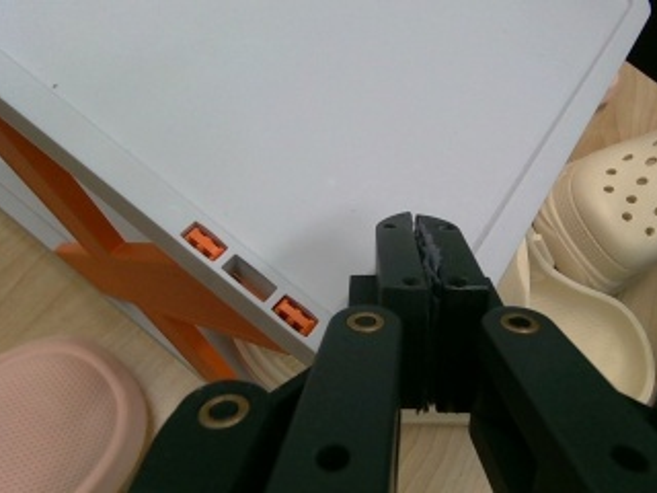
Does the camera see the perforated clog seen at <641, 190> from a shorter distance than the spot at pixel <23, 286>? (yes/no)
No
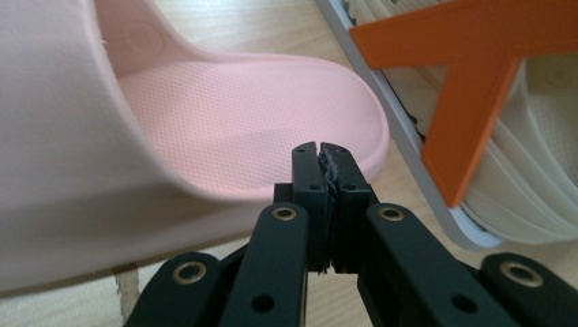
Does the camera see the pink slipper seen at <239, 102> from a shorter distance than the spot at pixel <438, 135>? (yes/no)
Yes
